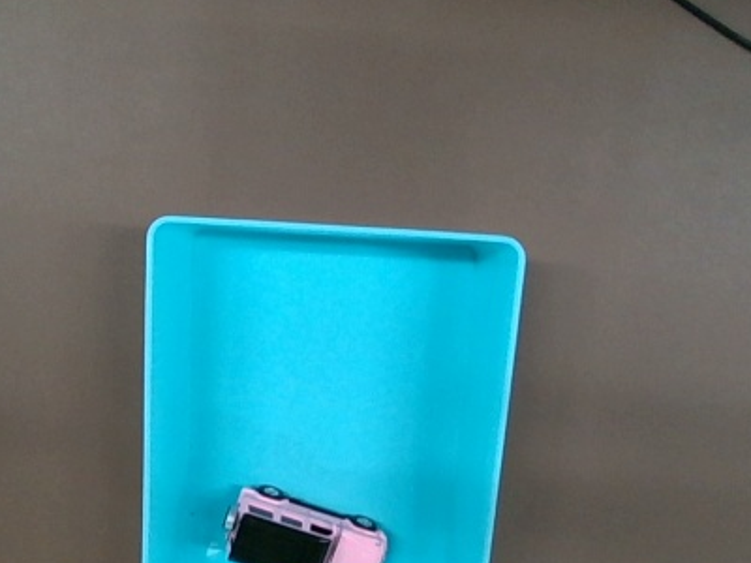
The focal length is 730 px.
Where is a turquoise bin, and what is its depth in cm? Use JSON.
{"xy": [331, 361], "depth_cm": 56.9}
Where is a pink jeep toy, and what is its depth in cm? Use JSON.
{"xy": [293, 539], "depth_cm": 54.9}
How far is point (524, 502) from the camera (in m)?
0.589
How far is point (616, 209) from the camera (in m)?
0.547
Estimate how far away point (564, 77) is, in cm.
53.2
